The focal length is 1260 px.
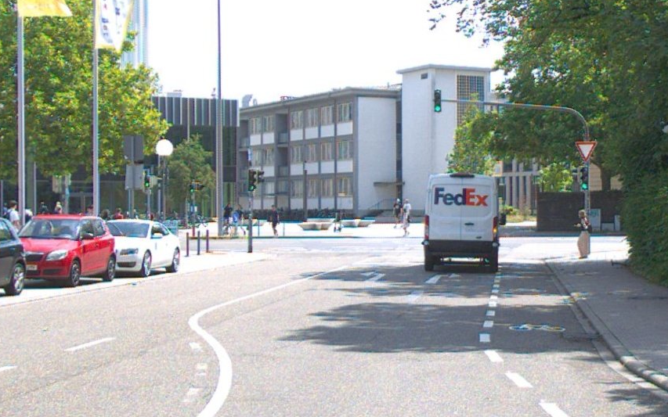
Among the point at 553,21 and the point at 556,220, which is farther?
the point at 556,220

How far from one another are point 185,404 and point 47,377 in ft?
7.97

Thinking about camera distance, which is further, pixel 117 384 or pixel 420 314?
pixel 420 314

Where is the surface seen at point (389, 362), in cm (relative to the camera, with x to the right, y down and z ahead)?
(58, 152, 1310)

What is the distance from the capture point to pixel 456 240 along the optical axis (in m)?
33.2

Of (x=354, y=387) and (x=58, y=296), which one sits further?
(x=58, y=296)

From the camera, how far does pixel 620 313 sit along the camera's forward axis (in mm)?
19056

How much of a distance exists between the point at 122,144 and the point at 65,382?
124ft

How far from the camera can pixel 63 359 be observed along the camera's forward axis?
540 inches

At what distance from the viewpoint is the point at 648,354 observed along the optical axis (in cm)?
1332

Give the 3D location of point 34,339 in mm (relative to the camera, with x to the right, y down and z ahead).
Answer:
(-3721, 1559, 16269)

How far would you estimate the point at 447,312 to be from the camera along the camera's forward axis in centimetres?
1975

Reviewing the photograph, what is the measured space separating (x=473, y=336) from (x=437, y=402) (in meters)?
5.60

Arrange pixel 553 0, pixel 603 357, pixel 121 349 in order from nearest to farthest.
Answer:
pixel 603 357 < pixel 121 349 < pixel 553 0

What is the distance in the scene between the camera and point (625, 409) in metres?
9.82

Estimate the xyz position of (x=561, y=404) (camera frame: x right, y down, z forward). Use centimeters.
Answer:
(184, 152, 1015)

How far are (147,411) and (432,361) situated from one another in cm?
402

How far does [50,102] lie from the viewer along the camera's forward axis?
157ft

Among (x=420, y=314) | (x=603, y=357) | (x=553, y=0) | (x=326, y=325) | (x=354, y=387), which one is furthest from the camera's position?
(x=553, y=0)

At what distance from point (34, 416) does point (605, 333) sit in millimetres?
8599

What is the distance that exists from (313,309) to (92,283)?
10787 mm

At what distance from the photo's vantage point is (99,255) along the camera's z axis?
2942 cm

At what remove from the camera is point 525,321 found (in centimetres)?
1833
